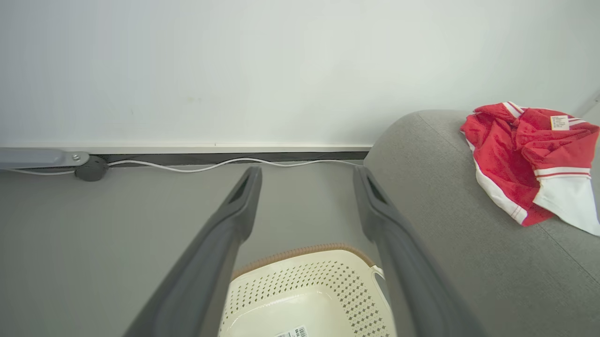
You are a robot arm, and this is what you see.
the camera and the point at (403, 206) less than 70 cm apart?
Yes.
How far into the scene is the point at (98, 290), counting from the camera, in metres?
About 0.329 m.
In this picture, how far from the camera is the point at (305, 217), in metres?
About 0.558 m.
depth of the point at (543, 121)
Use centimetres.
About 37.7 cm.
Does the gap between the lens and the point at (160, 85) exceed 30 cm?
Yes.
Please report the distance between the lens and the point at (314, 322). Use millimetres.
About 404 mm.
